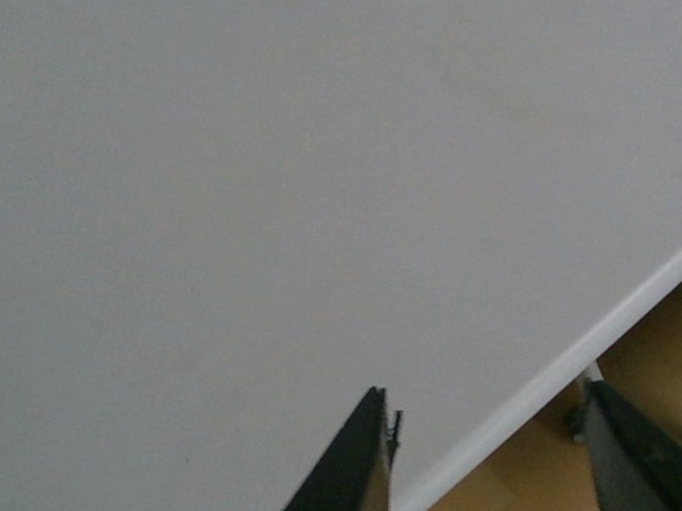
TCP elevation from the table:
7.0 inches.
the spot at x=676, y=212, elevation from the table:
0.0 inches.
